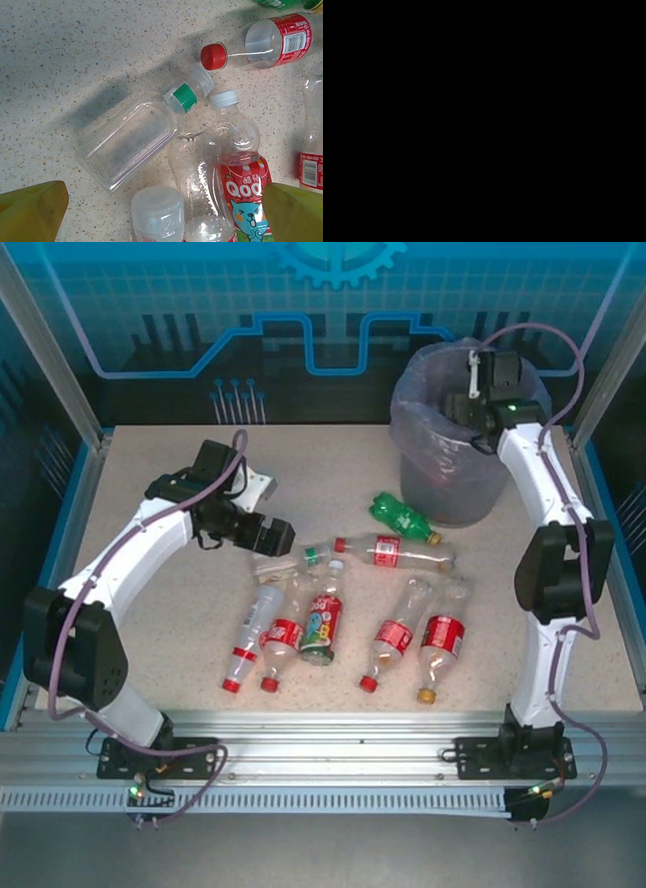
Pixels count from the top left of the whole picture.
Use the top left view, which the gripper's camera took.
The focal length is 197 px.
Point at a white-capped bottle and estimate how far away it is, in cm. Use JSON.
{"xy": [157, 212], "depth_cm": 18.8}
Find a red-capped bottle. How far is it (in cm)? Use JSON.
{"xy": [262, 45], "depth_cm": 22.9}
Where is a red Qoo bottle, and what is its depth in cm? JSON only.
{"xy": [245, 184], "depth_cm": 21.4}
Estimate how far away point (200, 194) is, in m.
0.215
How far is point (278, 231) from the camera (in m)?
0.081
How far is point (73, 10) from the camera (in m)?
0.227
